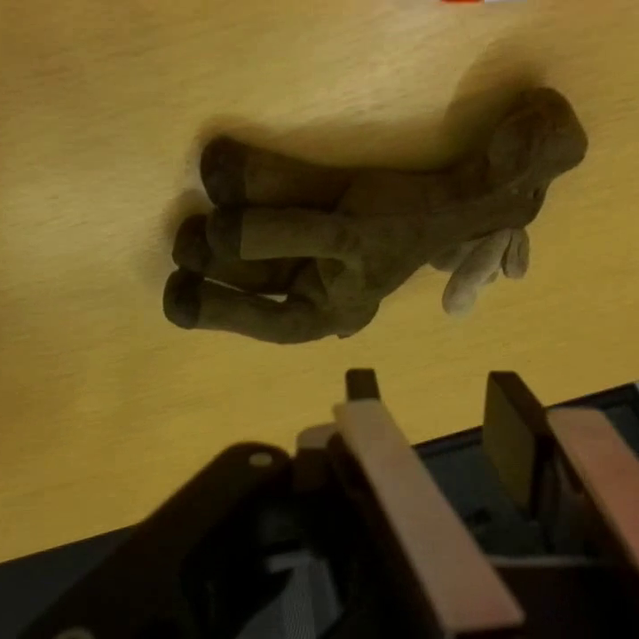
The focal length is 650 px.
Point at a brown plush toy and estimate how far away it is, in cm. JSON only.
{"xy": [367, 226], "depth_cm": 33.5}
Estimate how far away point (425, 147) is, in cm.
34.8
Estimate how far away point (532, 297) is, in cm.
45.4
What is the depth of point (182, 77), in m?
0.30
